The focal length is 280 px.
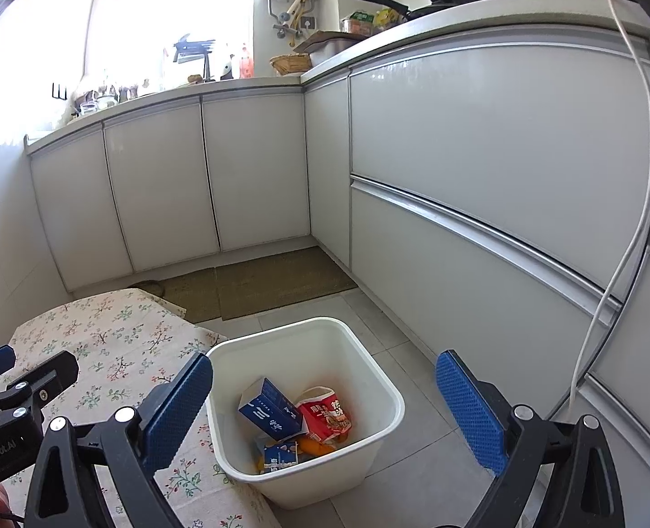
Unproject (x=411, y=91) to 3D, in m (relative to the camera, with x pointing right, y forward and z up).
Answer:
(0.168, 0.453, 0.340)

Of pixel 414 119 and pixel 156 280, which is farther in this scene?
pixel 156 280

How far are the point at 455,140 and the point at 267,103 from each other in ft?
2.60

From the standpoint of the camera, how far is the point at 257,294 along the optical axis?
0.96 meters

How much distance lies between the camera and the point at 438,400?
542 millimetres

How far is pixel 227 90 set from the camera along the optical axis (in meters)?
0.84

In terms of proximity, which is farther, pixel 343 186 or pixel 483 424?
pixel 343 186

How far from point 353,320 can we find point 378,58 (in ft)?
2.37

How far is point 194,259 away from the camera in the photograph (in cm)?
108.2

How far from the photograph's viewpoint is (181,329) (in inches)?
16.27

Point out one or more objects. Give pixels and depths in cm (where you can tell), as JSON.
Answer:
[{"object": "white cable", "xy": [617, 272]}, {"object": "smaller blue carton", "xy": [280, 456], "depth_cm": 37.5}, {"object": "white bin", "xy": [285, 332], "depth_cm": 41.0}, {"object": "red snack packet", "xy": [328, 413], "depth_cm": 41.5}, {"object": "brown mat", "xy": [276, 282], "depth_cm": 103.3}]

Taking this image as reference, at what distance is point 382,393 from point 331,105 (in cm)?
80.1

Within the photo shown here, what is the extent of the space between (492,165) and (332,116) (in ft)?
1.92

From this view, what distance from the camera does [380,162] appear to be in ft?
2.04

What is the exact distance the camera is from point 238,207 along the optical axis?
105.5cm

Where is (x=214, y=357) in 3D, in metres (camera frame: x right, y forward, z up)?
(-0.160, 0.366, -0.134)

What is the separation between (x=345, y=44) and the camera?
684mm

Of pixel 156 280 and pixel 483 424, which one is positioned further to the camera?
pixel 156 280
